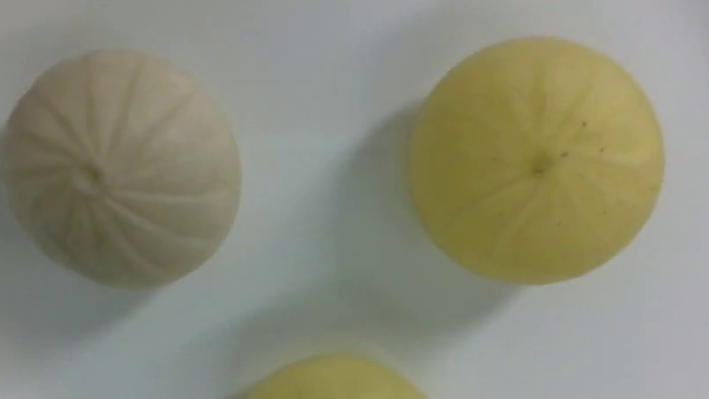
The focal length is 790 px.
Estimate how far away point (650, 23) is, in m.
0.199
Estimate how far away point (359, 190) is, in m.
0.200
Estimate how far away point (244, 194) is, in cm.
19.7
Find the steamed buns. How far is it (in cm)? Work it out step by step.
Location: (120, 169)
Opposite edges: (17, 106), (229, 230)
Span in the image = sqrt((229 - 17)^2 + (230 - 106)^2) = 246 px
True span: about 4.9 cm
Depth = focal length * true span / span in the image = 790 * 4.9 / 246 = 15.7 cm
